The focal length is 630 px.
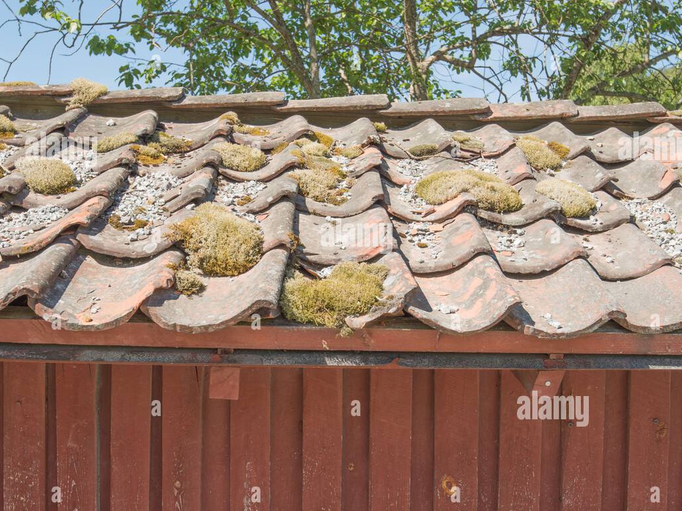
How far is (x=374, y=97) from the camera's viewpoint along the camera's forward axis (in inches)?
187

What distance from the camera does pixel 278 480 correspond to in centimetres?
306

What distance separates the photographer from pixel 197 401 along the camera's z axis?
3.05 metres

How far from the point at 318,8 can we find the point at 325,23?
0.27 metres

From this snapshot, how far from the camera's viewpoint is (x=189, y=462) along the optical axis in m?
3.04

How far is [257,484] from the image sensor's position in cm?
305

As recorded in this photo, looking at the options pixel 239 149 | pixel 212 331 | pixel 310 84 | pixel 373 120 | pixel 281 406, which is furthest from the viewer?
pixel 310 84

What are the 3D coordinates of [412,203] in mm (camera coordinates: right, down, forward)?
(384, -283, 3380)

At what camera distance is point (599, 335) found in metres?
2.42

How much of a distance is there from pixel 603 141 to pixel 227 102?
9.04ft

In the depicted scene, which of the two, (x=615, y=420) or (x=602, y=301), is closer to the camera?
(x=602, y=301)

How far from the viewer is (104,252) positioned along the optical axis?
8.57 feet

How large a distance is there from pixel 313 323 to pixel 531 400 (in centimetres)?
143

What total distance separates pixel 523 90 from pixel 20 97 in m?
8.24

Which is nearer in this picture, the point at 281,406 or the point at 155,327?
the point at 155,327

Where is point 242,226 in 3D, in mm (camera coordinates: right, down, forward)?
(-423, -125, 2713)

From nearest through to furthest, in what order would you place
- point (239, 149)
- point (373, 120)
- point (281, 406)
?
1. point (281, 406)
2. point (239, 149)
3. point (373, 120)

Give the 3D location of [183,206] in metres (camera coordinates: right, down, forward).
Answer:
(-0.75, -0.24, 3.03)

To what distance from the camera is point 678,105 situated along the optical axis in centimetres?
1081

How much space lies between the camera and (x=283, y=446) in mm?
3060

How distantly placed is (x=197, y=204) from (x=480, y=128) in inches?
97.4

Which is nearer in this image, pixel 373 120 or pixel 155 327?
pixel 155 327

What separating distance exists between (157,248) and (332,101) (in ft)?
8.21
